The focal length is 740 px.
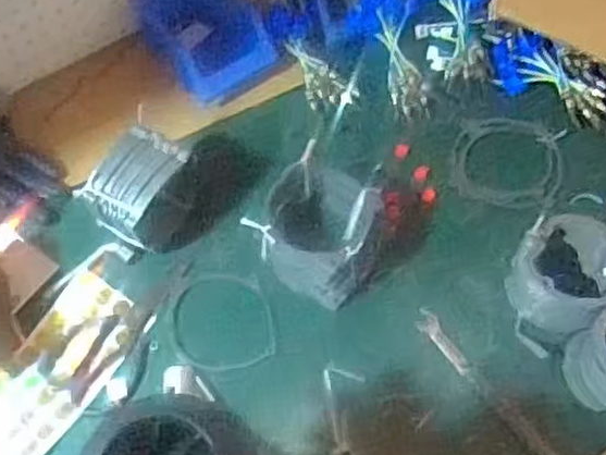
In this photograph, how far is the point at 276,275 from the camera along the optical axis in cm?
82.0

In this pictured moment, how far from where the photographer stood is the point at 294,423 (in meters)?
0.735

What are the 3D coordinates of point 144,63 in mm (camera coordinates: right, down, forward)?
(-213, -220, 972)

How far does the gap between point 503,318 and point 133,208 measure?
40.0 cm

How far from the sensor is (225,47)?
0.931 meters

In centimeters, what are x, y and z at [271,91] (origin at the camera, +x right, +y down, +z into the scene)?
(-4.0, -16.9, 91.8)

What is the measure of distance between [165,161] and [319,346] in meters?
0.253

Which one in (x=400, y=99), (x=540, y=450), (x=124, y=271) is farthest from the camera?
(x=400, y=99)

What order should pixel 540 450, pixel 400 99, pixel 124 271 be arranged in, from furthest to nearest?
pixel 400 99, pixel 124 271, pixel 540 450

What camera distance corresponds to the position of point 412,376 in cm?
76.5

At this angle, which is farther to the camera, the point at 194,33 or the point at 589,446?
the point at 194,33

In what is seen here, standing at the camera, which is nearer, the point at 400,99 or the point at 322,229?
the point at 322,229

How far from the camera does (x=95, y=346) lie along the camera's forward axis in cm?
78.2

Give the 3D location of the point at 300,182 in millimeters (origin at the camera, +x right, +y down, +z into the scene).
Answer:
(-3, -50, 824)

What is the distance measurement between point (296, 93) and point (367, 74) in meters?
0.090

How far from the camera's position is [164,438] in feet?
1.339

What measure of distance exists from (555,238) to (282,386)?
1.047 feet

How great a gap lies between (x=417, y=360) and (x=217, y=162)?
0.317 m

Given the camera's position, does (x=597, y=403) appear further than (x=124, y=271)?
No

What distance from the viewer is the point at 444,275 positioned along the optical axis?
81.7 cm

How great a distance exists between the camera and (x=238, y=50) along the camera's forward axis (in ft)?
3.059

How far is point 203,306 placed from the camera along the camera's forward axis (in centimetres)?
80.9

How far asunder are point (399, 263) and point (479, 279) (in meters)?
0.085
